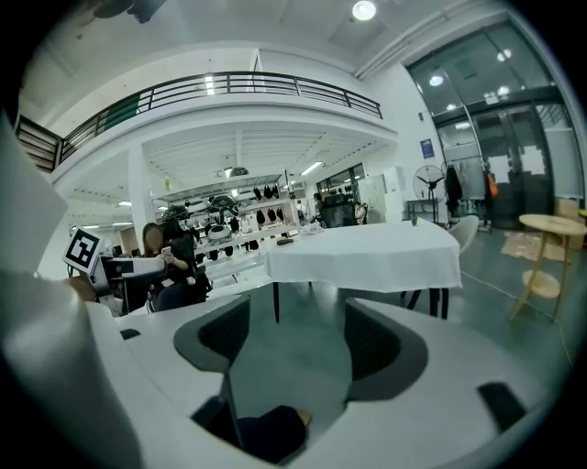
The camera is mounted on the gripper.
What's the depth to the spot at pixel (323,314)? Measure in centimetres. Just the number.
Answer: 114.3
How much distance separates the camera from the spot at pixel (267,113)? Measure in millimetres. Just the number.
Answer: 1605
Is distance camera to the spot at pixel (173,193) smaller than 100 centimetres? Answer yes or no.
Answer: no
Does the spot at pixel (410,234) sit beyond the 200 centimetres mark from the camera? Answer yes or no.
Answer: no
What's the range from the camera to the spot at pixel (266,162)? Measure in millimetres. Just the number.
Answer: 3675
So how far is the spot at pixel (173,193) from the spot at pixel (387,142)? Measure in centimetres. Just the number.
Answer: 453.7
